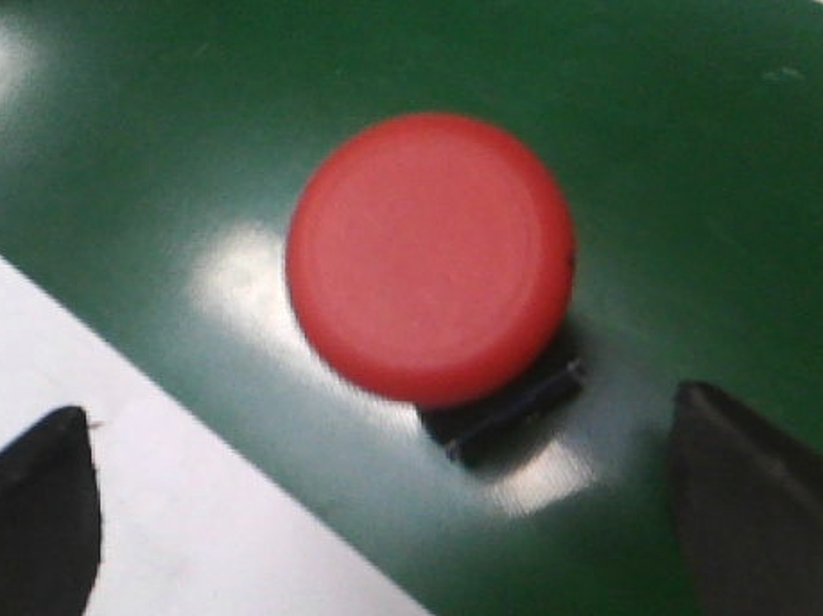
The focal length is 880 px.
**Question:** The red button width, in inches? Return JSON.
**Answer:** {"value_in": 1.5}

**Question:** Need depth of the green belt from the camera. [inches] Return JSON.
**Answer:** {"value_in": 8.5}

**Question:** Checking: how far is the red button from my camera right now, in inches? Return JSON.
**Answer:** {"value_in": 4.4}

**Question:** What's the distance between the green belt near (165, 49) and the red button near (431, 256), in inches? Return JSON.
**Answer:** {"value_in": 5.1}

